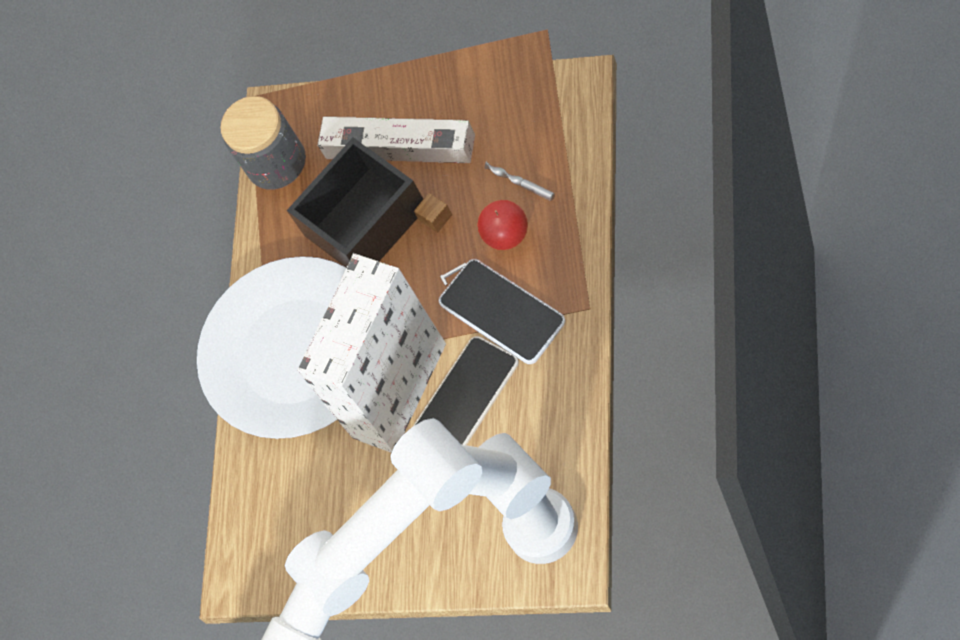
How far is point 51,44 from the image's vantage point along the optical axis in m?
3.784

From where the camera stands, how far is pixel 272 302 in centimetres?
269.8

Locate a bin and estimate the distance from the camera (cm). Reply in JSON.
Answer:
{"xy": [357, 205], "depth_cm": 273.0}

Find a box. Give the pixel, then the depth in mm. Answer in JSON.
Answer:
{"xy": [372, 353], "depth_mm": 2427}

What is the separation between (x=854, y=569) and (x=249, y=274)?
101.2 centimetres

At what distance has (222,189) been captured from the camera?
11.732 ft

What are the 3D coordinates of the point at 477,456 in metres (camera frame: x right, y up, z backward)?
(-0.003, -0.145, -2.217)

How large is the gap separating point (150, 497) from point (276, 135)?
908 millimetres

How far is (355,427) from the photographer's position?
2538 mm

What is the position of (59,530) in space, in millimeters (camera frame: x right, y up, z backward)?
(-681, -341, -3387)

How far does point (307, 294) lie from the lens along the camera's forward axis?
8.828ft

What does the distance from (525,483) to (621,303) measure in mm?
1072

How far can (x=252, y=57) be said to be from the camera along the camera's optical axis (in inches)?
144.53

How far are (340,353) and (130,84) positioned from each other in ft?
4.809

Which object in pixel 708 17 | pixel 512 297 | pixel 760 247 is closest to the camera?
pixel 760 247

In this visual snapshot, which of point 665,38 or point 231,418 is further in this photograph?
point 665,38

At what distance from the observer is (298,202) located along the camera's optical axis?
2.667 meters

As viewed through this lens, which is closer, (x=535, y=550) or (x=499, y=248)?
(x=535, y=550)

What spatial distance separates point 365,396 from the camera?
2.446 meters
